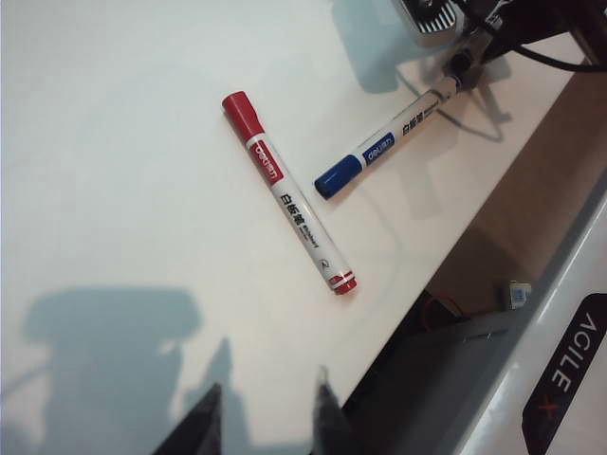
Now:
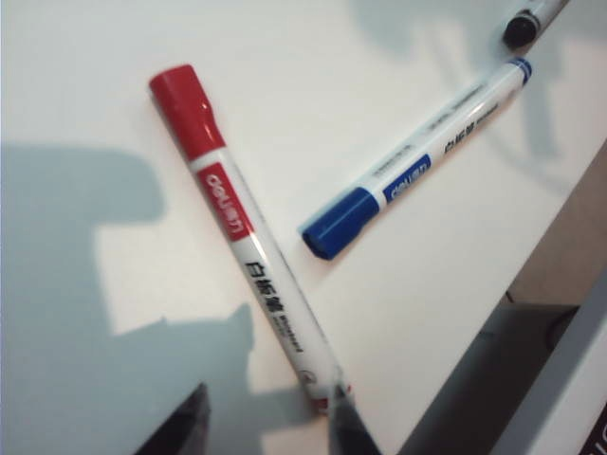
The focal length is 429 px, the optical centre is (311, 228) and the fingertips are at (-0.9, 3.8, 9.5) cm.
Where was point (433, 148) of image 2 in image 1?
[395, 128]
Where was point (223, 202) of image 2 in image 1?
[265, 161]
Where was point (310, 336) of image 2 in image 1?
[323, 238]
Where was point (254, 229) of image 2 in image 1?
[283, 176]
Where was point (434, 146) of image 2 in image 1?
[395, 127]
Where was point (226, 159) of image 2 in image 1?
[265, 138]
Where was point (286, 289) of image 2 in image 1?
[305, 211]
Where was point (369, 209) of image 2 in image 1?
[354, 166]
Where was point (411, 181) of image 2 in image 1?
[381, 149]
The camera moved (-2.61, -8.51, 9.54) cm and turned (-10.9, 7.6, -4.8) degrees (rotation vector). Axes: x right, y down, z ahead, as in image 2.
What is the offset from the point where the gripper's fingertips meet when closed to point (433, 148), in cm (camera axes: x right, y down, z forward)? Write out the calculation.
Match in image 1: (395, 128)
Lens distortion: small
With the camera's turn undone = (395, 128) rotated by (10.9, -7.6, 4.8) degrees = (352, 45)
Parallax in y = 45 - 148 = -103 px
Pixels from centre = 45 - 228 = -183 px
Depth = (focal length * move down - pixels from centre * move ahead) / parallax = (429 * (-8.51) - (-183) * 9.54) / (-103) = (-3650.79 - (-1745.82)) / (-103) = -1904.97 / (-103) = 18.5 cm
Right of the camera = (x - centre x) * depth / focal length = (433 - 311) * 18.5 / 429 = 5.3 cm
Down from the camera = (y - centre y) * depth / focal length = (148 - 228) * 18.5 / 429 = -3.4 cm
From the fingertips = (right, down, depth) - fingertips = (5.3, -3.4, 18.5) - (-0.9, 3.8, 9.5) = (6.2, -7.2, 9.0) cm
Is that point where the fingertips would close? no
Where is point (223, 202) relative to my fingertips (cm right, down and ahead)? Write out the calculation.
Match in image 1: (265, 161)
Lens distortion: small
With the camera's turn undone = (265, 161) rotated by (10.9, -7.6, 4.8) degrees = (212, 65)
Parallax in y = 65 - 202 = -137 px
Pixels from centre = 65 - 228 = -163 px
Depth = (focal length * move down - pixels from centre * move ahead) / parallax = (429 * (-8.51) - (-163) * 9.54) / (-137) = (-3650.79 - (-1555.02)) / (-137) = -2095.77 / (-137) = 15.3 cm
Right of the camera = (x - centre x) * depth / focal length = (223 - 311) * 15.3 / 429 = -3.1 cm
Down from the camera = (y - centre y) * depth / focal length = (202 - 228) * 15.3 / 429 = -0.9 cm
From the fingertips = (right, down, depth) - fingertips = (-3.1, -0.9, 15.3) - (-0.9, 3.8, 9.5) = (-2.2, -4.7, 5.8) cm
Is that point where the fingertips would close? no
